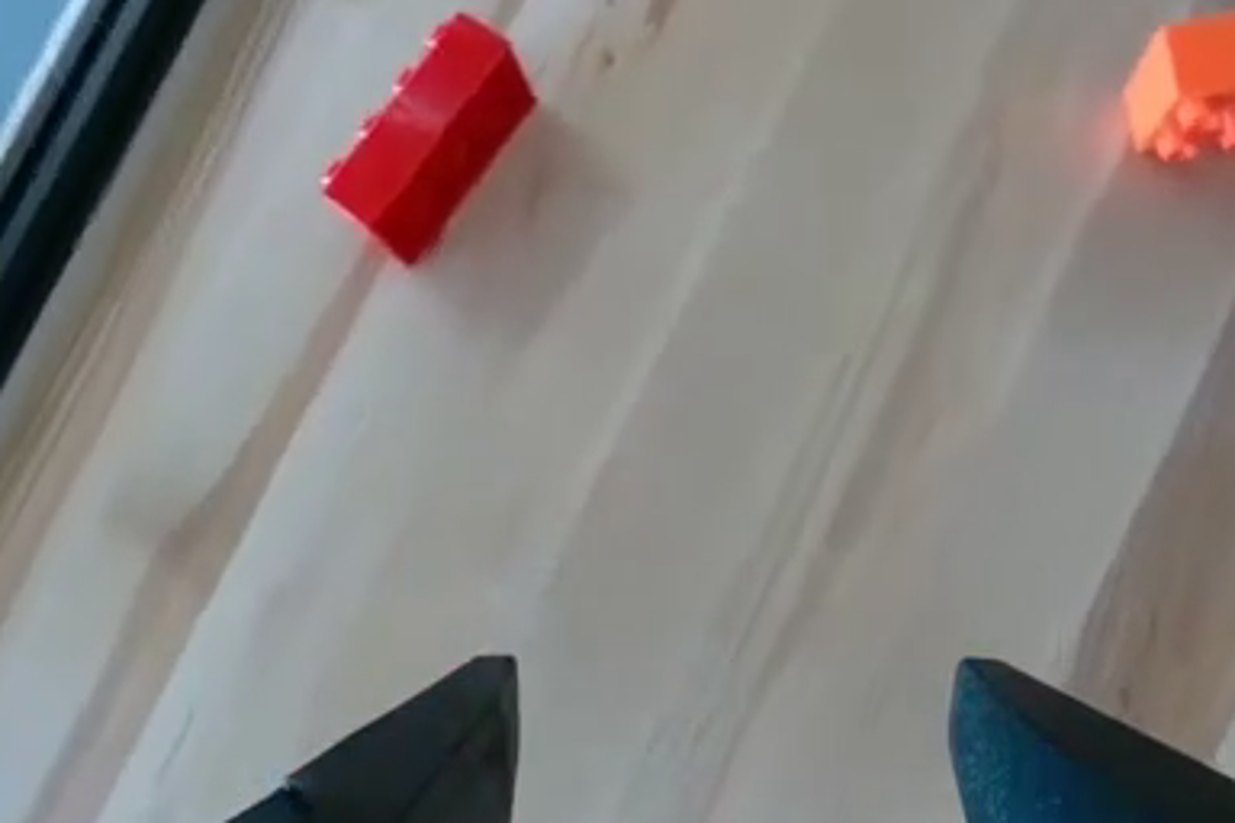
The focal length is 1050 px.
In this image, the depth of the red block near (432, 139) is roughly 10.9 in.
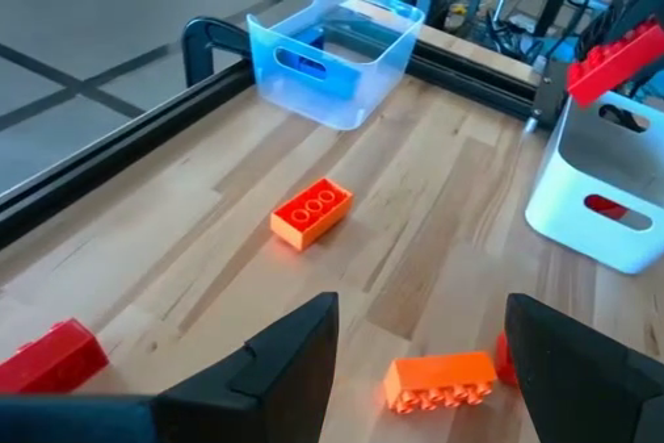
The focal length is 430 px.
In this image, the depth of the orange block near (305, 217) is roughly 13.2 in.
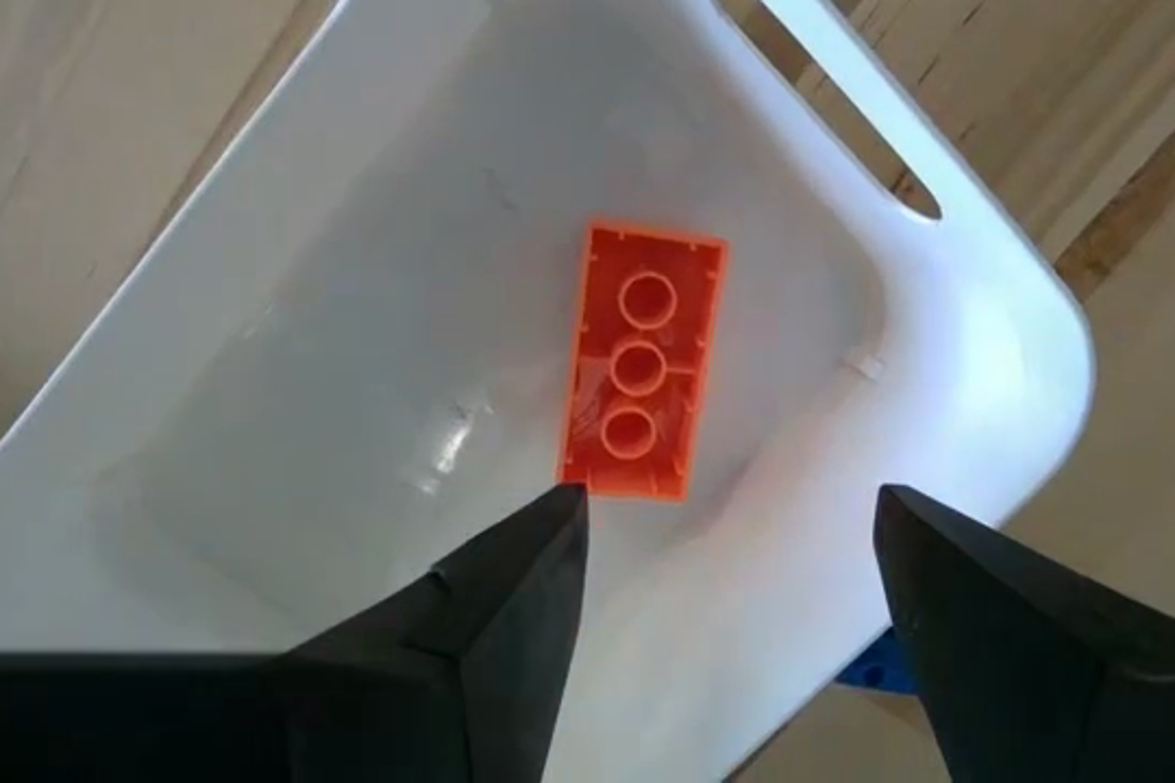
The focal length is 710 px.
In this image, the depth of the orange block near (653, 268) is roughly 6.3 in.
